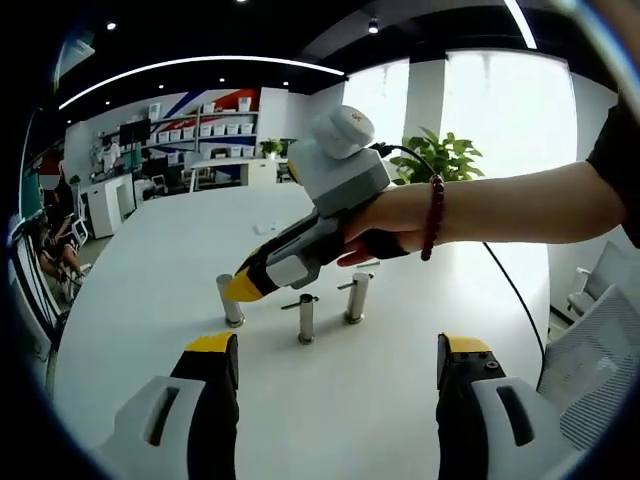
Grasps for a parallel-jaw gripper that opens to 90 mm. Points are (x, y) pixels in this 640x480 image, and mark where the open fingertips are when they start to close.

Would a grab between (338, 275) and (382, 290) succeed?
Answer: No

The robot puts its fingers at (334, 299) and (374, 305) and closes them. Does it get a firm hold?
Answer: No

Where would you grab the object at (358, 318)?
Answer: [[335, 292], [375, 303]]

